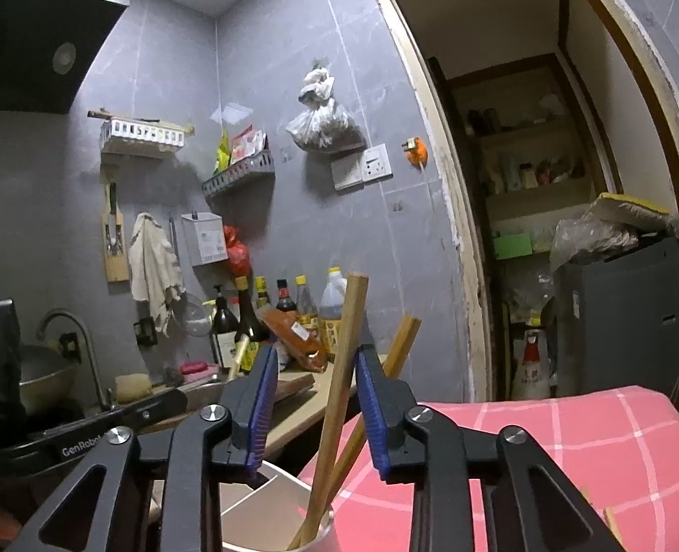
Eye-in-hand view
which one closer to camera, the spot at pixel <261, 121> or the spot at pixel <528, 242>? The spot at pixel <261, 121>
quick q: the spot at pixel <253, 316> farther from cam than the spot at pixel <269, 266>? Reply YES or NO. NO
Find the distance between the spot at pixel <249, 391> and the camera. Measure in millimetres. Approximately 89 mm
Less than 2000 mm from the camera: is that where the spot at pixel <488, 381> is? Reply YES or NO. YES
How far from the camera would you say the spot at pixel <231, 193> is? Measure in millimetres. Approximately 1073 mm
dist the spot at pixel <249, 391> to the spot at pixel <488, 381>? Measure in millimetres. Approximately 797 mm
